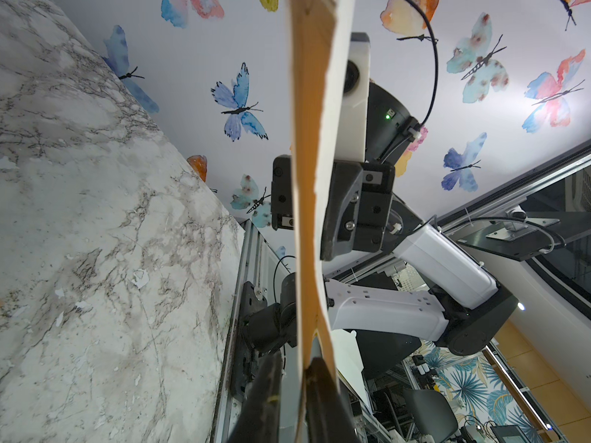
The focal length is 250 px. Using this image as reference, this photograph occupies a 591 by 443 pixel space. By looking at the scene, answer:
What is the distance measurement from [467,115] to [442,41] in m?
0.156

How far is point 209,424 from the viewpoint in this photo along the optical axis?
0.945ft

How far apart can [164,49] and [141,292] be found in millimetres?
445

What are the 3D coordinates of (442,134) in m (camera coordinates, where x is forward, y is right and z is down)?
(0.573, 0.332, -0.185)

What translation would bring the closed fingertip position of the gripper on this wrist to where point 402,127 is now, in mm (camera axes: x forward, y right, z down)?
(144, 102, -135)

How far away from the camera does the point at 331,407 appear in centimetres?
6.6

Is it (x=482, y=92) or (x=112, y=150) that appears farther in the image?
(x=482, y=92)

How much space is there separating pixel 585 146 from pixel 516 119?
19.4 cm

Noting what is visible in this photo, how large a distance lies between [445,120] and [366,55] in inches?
20.54

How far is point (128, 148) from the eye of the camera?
1.270ft

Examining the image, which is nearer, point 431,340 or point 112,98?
point 431,340

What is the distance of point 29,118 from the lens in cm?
26.7

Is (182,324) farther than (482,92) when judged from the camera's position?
No

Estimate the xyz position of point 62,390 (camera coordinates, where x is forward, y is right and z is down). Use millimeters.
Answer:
(188, -182, 123)

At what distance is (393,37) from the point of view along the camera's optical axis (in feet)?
1.586

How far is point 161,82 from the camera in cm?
51.3

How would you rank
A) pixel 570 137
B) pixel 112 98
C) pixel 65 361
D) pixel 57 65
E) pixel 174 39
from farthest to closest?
pixel 570 137 > pixel 174 39 > pixel 112 98 > pixel 57 65 > pixel 65 361

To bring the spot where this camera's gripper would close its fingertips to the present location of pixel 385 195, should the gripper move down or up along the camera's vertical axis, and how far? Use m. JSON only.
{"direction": "up", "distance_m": 0.071}

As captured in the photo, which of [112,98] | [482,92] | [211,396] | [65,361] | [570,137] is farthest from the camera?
[570,137]

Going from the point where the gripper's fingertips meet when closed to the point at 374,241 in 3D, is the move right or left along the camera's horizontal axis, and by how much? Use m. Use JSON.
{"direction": "right", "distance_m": 0.067}

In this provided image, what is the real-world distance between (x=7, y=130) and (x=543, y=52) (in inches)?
32.84

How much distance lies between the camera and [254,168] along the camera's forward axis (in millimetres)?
618

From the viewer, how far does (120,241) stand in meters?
0.297

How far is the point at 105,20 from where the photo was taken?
0.450 metres

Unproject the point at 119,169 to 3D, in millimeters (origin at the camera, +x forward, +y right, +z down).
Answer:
(351, -251, -69)

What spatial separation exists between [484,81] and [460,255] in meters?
0.401

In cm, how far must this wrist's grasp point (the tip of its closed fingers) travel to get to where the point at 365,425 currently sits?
81.7
